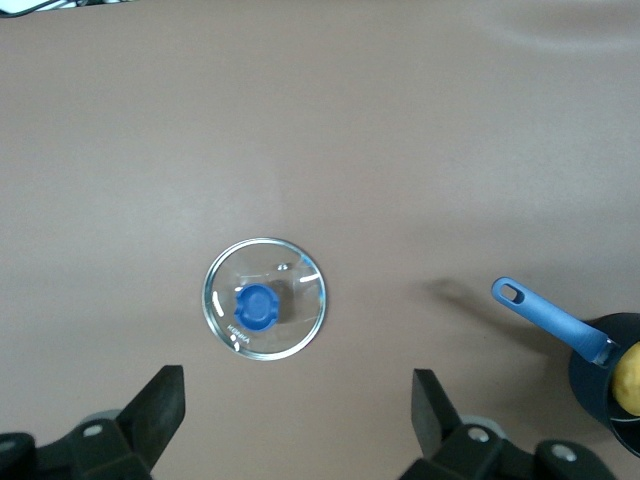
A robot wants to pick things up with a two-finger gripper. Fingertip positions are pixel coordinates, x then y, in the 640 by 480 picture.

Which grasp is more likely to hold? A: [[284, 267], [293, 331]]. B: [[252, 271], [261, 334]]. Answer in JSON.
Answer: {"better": "B", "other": "slips"}

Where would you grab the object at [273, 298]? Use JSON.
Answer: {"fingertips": [[238, 281], [283, 323]]}

